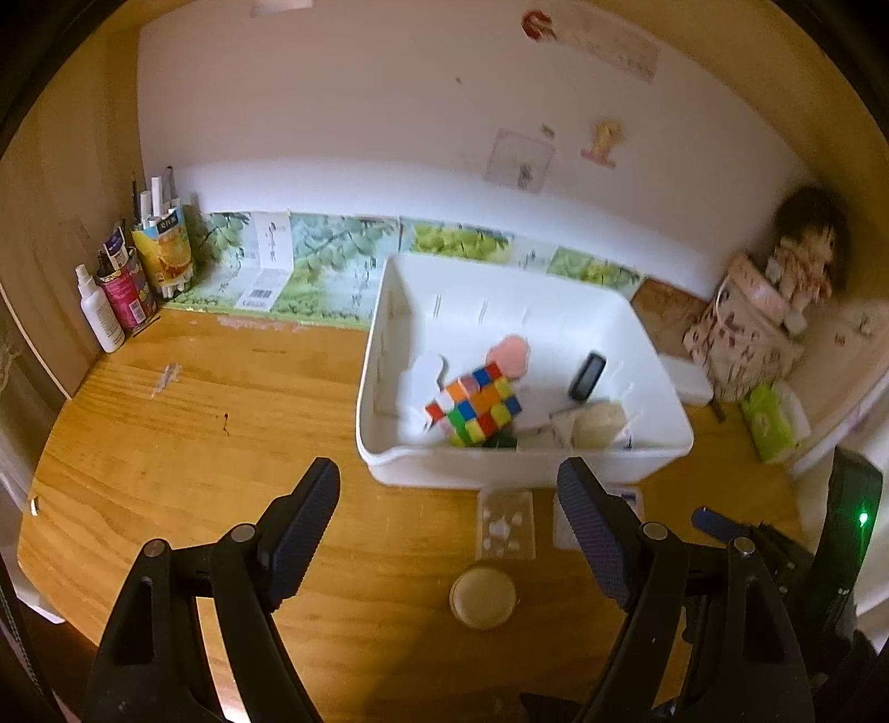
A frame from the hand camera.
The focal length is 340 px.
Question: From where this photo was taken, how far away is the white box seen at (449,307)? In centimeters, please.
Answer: 42.1 centimeters

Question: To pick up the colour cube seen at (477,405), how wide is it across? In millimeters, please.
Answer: 70 millimeters

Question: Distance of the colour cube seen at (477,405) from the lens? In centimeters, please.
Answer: 27.7 centimeters

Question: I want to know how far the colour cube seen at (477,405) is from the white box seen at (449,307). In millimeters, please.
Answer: 181 millimeters

